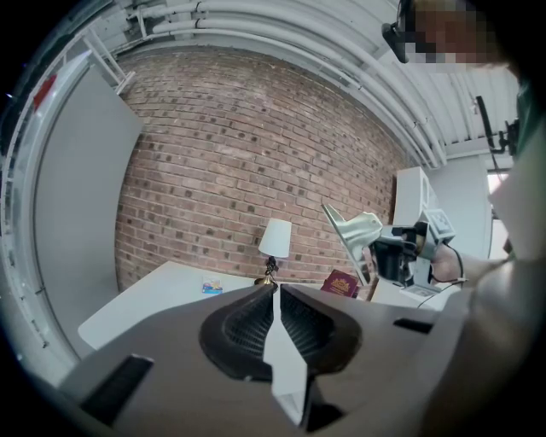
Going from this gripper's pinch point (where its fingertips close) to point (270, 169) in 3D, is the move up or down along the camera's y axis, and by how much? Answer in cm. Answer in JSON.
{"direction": "up", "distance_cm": 34.4}

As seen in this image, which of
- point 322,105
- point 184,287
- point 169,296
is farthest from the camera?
point 322,105

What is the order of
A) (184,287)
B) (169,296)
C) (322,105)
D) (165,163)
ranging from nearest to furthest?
(169,296), (184,287), (165,163), (322,105)

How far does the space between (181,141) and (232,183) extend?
41.9 centimetres

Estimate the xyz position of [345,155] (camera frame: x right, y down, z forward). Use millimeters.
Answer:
(566, -491, 878)

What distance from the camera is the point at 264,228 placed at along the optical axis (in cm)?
74.8

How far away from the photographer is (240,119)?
2.212 ft

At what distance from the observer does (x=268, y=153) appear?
73.0cm

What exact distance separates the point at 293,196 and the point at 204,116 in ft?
2.513

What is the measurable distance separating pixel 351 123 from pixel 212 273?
1.588m

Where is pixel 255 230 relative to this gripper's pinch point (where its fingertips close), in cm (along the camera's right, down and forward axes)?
(-11.5, 1.6, 62.6)

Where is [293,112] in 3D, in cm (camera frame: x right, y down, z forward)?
(14.2, -75.3, 75.7)

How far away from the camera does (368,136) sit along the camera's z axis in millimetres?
953

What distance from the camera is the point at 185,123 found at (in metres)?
0.591

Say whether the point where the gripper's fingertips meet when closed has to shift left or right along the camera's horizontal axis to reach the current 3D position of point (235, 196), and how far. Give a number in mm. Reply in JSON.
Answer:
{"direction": "left", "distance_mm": 226}

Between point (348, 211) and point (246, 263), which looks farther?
point (348, 211)

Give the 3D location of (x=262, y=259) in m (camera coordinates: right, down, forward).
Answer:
(-0.070, 0.249, 0.754)

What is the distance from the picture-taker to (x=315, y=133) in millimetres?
804

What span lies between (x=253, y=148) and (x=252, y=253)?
621 mm

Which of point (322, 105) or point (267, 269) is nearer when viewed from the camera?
point (267, 269)

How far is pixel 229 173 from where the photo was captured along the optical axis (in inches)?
26.86

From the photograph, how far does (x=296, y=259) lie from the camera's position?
81.1 cm

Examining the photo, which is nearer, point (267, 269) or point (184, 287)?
point (184, 287)

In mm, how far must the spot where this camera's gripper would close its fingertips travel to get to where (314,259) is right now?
819

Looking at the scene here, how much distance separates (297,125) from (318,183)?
0.428 meters

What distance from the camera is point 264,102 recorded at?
0.702 metres

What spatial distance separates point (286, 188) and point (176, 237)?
0.710 m
